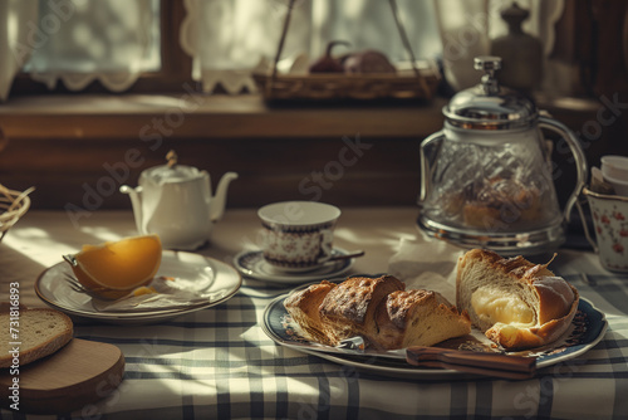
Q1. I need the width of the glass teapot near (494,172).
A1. about 0.18 meters

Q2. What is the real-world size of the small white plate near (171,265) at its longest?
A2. about 0.20 meters

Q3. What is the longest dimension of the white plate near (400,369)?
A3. about 0.30 meters

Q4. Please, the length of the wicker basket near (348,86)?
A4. about 0.22 meters

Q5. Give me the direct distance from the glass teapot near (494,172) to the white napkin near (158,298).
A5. about 0.39 meters

